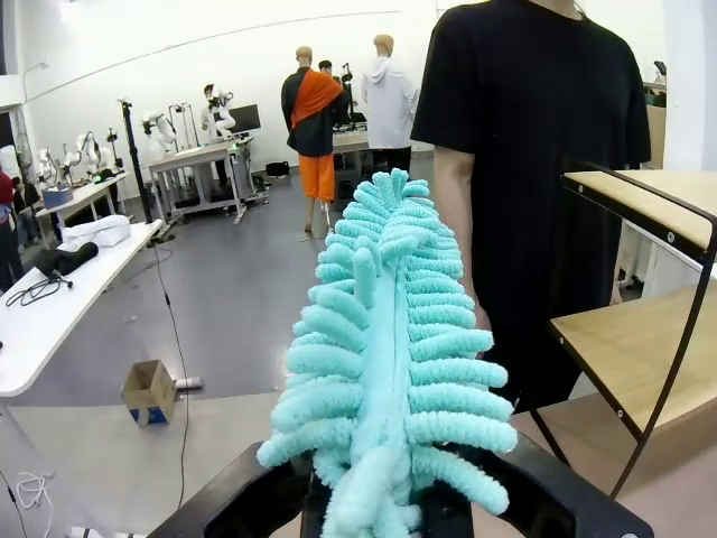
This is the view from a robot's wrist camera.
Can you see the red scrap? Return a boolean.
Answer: False
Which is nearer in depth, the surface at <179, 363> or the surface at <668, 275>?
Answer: The surface at <668, 275>
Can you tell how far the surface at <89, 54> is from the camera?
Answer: 456cm
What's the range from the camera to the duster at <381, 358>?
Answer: 10cm
